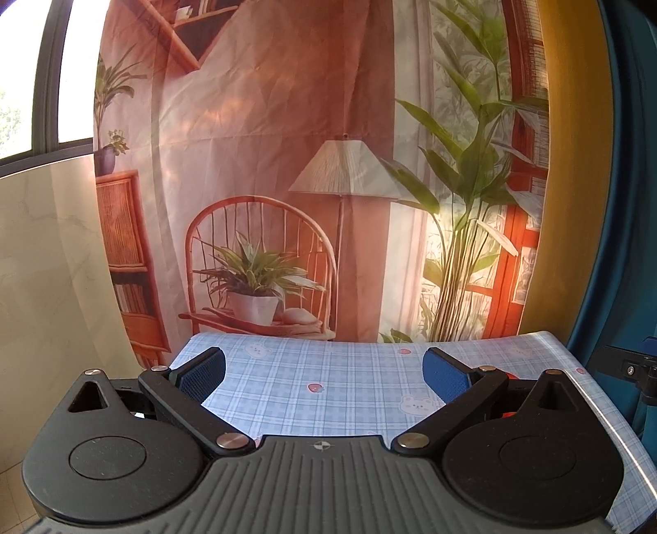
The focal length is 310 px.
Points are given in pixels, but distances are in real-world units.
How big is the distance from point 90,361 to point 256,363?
0.871 metres

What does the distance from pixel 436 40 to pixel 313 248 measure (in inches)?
22.51

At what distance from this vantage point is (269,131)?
2.051ft

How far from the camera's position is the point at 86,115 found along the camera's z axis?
80.7 centimetres

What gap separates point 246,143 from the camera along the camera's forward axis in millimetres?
642

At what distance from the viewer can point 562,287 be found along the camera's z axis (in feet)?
2.337

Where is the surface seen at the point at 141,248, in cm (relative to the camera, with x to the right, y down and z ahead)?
(-53.3, -7.9, 79.6)

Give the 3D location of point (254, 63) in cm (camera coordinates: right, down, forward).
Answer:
(-15.3, -48.1, 56.5)

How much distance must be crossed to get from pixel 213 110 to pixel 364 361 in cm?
66.7

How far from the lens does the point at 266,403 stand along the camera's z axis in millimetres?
504

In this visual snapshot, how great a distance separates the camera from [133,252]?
31.75 inches

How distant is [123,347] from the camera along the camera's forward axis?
40.85 inches

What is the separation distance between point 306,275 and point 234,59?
21.97 inches

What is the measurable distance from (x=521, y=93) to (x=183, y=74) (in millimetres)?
812

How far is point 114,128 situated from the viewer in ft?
2.179

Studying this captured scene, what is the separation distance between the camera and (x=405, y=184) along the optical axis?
0.631m

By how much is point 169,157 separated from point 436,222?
0.673 meters

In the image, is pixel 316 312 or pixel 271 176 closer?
pixel 271 176

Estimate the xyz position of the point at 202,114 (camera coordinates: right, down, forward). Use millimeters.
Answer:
(-289, -387, 628)

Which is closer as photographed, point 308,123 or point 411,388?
point 411,388

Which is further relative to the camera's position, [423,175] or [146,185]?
[146,185]
